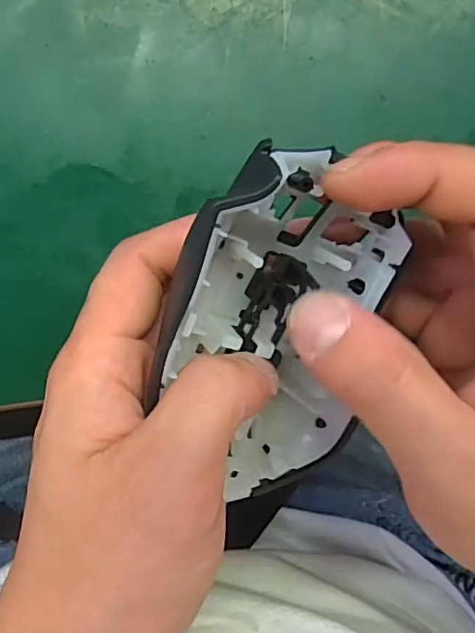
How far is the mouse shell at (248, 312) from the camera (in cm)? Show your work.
Endpoints: (341, 153), (225, 501)
True span: about 11.9 cm
Span in pixels = sqrt((341 - 225)^2 + (501 - 153)^2) = 367 px
Focal length: about 580 px
Distance = focal length * true span / span in pixels = 580 * 11.9 / 367 = 18.8 cm
